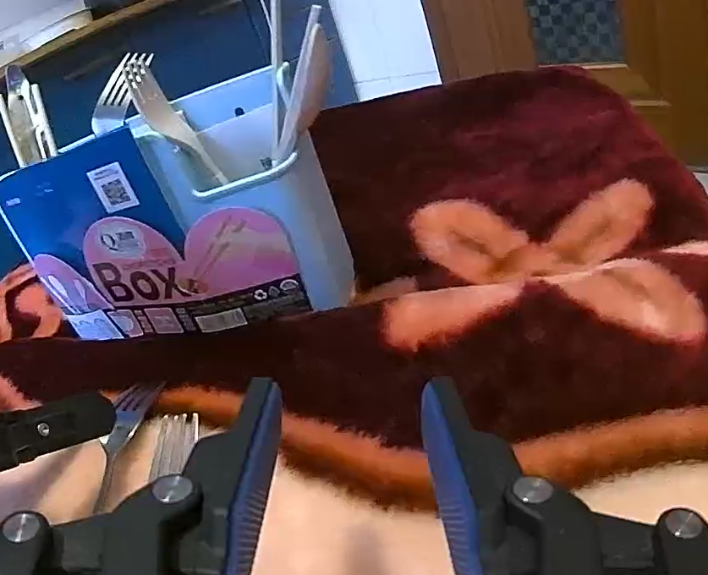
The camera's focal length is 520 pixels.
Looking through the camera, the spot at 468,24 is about 50.6 inches away.
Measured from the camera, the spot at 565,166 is 11.6 inches away.
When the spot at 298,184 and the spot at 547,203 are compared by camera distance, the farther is the spot at 547,203.
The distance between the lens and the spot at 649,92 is 46.4 inches.
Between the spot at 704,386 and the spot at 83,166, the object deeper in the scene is the spot at 83,166.
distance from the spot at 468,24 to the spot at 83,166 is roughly 52.7 inches
